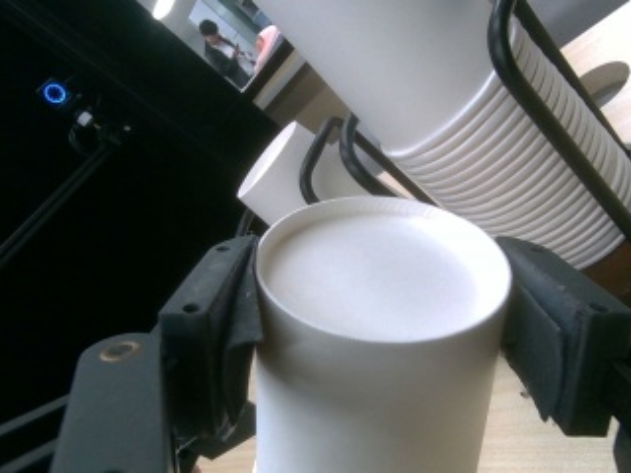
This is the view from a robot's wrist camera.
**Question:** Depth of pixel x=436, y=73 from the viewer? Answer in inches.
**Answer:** approximately 6.0 inches

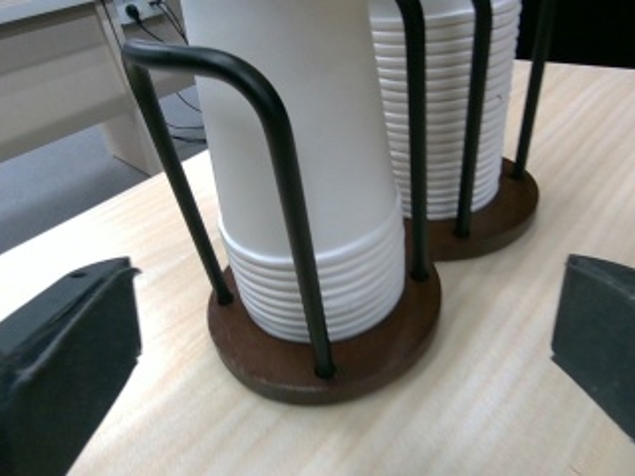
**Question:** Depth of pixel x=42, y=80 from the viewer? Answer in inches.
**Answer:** approximately 49.2 inches

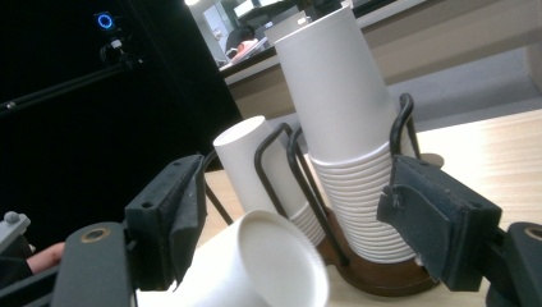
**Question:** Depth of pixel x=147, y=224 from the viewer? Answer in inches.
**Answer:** approximately 2.6 inches

